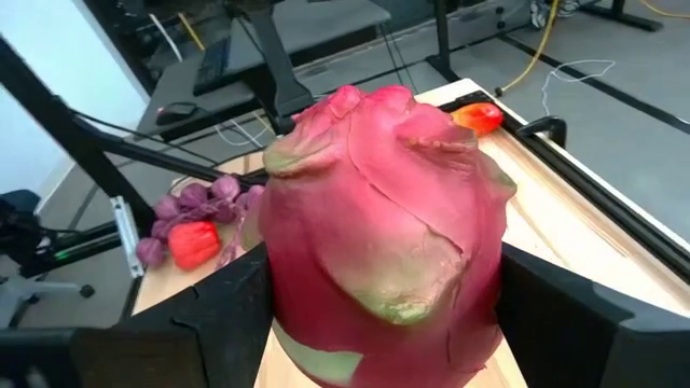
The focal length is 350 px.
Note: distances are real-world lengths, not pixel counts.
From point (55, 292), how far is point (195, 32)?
2.392 meters

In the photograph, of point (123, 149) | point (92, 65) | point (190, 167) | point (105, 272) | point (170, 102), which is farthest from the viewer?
point (92, 65)

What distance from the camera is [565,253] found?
449 mm

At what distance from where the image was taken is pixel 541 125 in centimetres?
60.1

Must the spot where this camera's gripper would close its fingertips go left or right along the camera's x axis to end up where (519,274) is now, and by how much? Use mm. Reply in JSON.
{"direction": "right", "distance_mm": 30}

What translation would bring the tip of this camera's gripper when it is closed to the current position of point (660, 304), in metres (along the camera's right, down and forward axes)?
(0.325, 0.102, 0.267)

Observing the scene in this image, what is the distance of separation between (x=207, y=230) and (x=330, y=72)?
295.9 cm

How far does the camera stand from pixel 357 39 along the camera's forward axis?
37.57 inches

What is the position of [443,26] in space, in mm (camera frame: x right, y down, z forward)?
(675, -1240, 2567)

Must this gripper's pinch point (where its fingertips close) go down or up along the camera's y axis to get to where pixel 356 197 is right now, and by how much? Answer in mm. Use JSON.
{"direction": "up", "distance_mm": 18}

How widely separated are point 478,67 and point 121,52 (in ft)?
10.359

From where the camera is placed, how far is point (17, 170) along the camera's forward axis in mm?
2607

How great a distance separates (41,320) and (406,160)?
2486mm

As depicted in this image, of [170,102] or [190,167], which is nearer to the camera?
[190,167]

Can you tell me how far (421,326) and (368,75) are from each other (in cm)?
316.4

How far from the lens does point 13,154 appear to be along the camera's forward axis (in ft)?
8.479

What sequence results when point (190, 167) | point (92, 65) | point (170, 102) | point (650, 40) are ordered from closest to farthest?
point (190, 167) → point (170, 102) → point (650, 40) → point (92, 65)

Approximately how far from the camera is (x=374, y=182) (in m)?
0.083

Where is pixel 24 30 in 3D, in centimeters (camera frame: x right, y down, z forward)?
(-229.3, -114.0, 241.7)

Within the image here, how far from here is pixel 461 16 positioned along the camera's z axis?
3.418 meters

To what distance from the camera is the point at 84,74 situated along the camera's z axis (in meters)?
2.822

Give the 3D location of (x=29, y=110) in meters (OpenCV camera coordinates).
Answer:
(-0.482, -0.125, 0.516)

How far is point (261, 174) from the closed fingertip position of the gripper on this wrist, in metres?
0.678

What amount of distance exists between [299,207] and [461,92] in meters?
0.798

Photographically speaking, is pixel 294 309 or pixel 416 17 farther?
pixel 416 17

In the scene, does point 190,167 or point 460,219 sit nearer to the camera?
point 460,219

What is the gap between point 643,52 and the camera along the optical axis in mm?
2301
